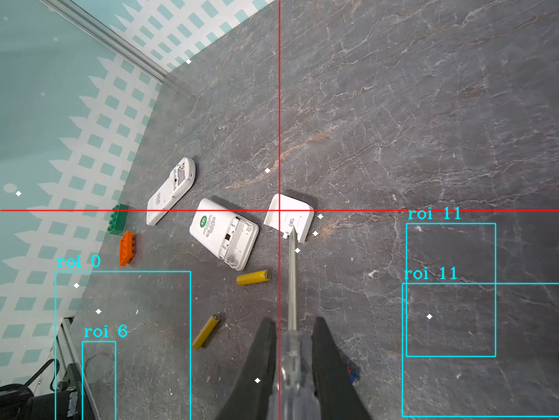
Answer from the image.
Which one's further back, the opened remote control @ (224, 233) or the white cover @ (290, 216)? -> The opened remote control
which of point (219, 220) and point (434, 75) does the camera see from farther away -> Point (219, 220)
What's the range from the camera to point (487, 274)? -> Approximately 5.4 inches
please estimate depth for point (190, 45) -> Approximately 25.5 inches
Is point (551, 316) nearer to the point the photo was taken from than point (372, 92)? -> Yes
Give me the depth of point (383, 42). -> Approximately 9.2 inches
